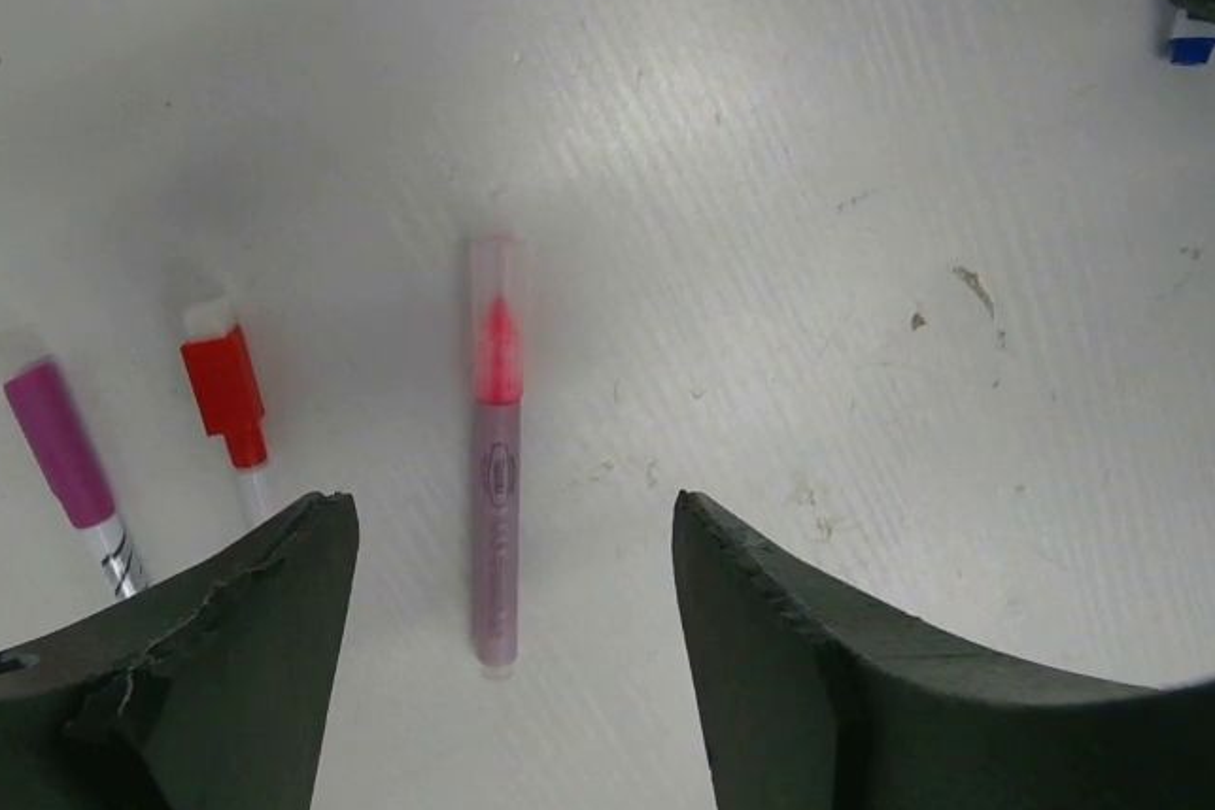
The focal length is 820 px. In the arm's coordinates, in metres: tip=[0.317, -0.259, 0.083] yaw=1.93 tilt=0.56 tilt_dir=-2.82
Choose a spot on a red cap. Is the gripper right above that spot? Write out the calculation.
Red cap: pixel (216, 355)
Spot straight below the gripper: (509, 401)
Gap right in the picture ≈ -0.068 m
Gap up in the picture ≈ 0.015 m
Picture right, in the arm's axes = (cos(yaw), sin(yaw)) = (cos(1.93), sin(1.93)) = (-0.352, 0.936)
Picture up, in the arm's axes = (-sin(yaw), cos(yaw)) = (-0.936, -0.352)
Move = gap right × picture right + gap up × picture up = -0.068 × (-0.352, 0.936) + 0.015 × (-0.936, -0.352) = (0.010, -0.069) m
New position = tip + move = (0.317, -0.259) + (0.010, -0.069) = (0.327, -0.328) m
Distance to move = √(0.010² + (-0.069)²) = 0.070 m
Lined up (within 0.02 m)? 0.070 ≥ 0.02, so no
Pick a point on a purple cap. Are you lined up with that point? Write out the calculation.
Purple cap: pixel (38, 391)
Spot straight below the gripper: (509, 401)
Gap right in the picture ≈ -0.111 m
Gap up in the picture ≈ 0.005 m
Picture right, in the arm's axes = (cos(yaw), sin(yaw)) = (cos(1.93), sin(1.93)) = (-0.352, 0.936)
Picture up, in the arm's axes = (-sin(yaw), cos(yaw)) = (-0.936, -0.352)
Move = gap right × picture right + gap up × picture up = -0.111 × (-0.352, 0.936) + 0.005 × (-0.936, -0.352) = (0.034, -0.106) m
New position = tip + move = (0.317, -0.259) + (0.034, -0.106) = (0.351, -0.365) m
Distance to move = √(0.034² + (-0.106)²) = 0.111 m
Lined up (within 0.02 m)? 0.111 ≥ 0.02, so no
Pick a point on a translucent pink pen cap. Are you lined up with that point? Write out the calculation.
Translucent pink pen cap: pixel (494, 252)
Spot straight below the gripper: (509, 401)
Gap right in the picture ≈ -0.003 m
Gap up in the picture ≈ 0.037 m
Picture right, in the arm's axes = (cos(yaw), sin(yaw)) = (cos(1.93), sin(1.93)) = (-0.352, 0.936)
Picture up, in the arm's axes = (-sin(yaw), cos(yaw)) = (-0.936, -0.352)
Move = gap right × picture right + gap up × picture up = -0.003 × (-0.352, 0.936) + 0.037 × (-0.936, -0.352) = (-0.034, -0.016) m
New position = tip + move = (0.317, -0.259) + (-0.034, -0.016) = (0.283, -0.275) m
Distance to move = √((-0.034)² + (-0.016)²) = 0.038 m
Lined up (within 0.02 m)? 0.038 ≥ 0.02, so no
